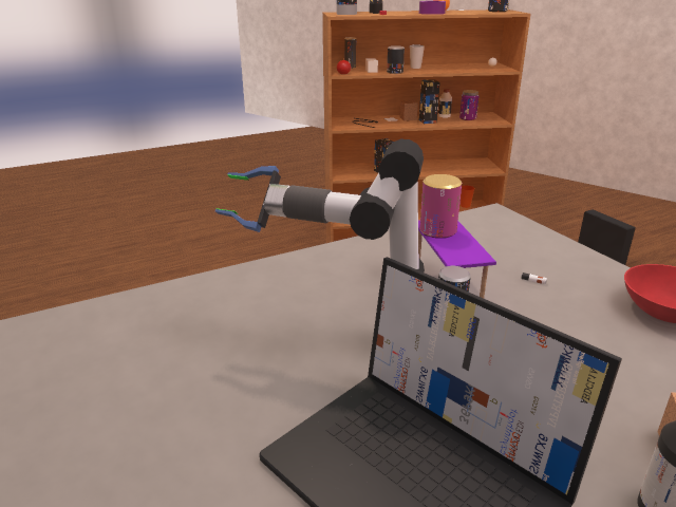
What's the z-distance of point (218, 408) from the camera? Use centimetres. A rough figure will do. Return JSON. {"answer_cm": 84}
The can located at (440, 205) and the laptop located at (452, 409): which of them is farther from the lens? Return JSON. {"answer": "can"}
Which is nearer in depth, point (457, 252) or point (600, 414)? Return JSON. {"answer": "point (600, 414)"}
